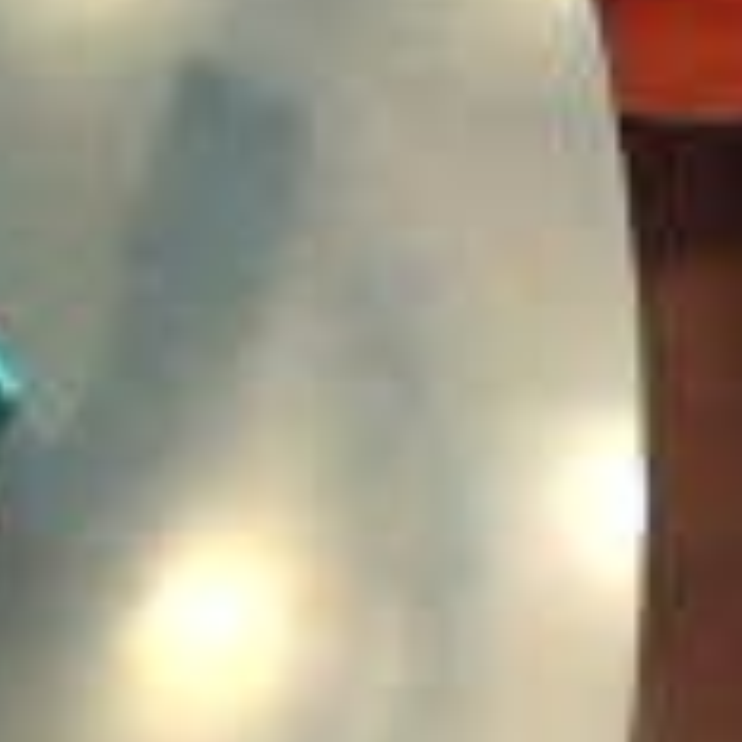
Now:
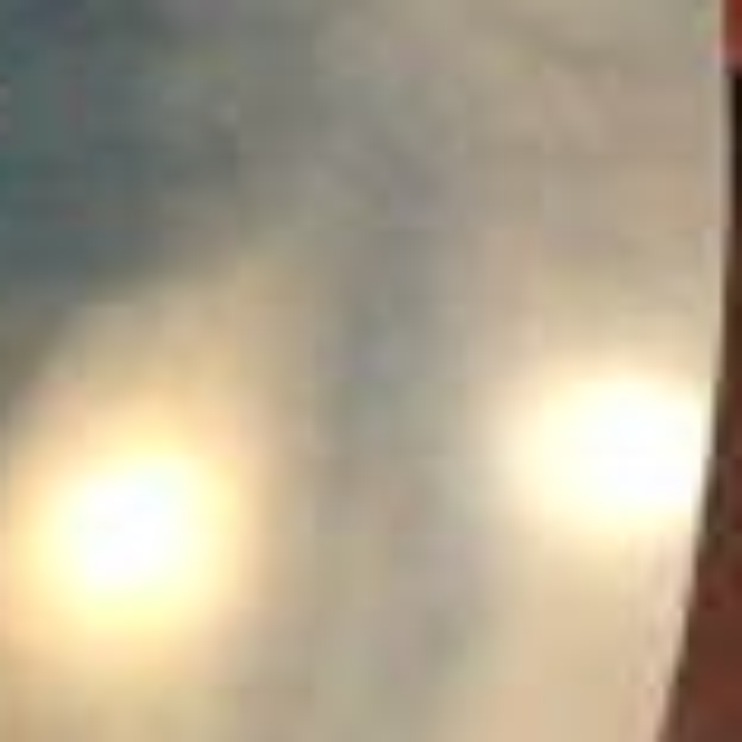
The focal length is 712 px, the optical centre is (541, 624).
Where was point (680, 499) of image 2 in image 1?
[608, 588]
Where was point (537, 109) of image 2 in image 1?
[451, 294]
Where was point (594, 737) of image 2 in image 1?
out of view
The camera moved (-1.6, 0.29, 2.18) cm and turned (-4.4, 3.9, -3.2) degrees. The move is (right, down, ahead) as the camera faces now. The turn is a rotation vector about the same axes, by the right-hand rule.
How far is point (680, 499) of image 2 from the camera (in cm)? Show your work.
In image 1: (608, 588)
Lens distortion: small
Without the rotation = (608, 588) rotated by (4.4, -3.9, 3.2) degrees = (563, 536)
Shift in x = 563 − 680 = -117 px
Pixels from centre = 563 − 541 = 22 px
Depth = (focal length × move right − pixels from centre × move ahead) / shift = (712 × (-1.6) − 22 × 2.18) / (-117) = (-1139.2 − 47.96) / (-117) = -1187.16 / (-117) = 10.1 cm
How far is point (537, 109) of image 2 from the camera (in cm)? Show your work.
In image 1: (451, 294)
Lens distortion: too large to triangulate
Depth ≈ 7.0 cm
